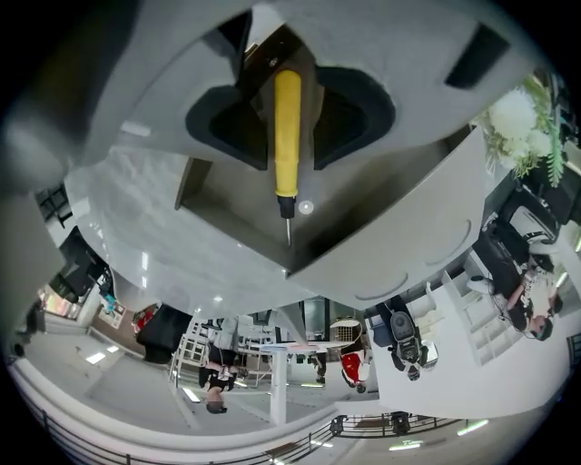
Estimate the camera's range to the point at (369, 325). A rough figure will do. Around 2.44m.
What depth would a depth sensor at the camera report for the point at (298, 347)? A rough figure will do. Around 0.86m.
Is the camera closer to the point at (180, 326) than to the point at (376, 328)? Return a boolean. True
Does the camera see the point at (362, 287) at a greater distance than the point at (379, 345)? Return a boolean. False
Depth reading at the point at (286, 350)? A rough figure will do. Around 0.95m.
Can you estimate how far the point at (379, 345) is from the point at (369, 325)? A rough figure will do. Around 0.48m.
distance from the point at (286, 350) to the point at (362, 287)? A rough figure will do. Around 1.19m.
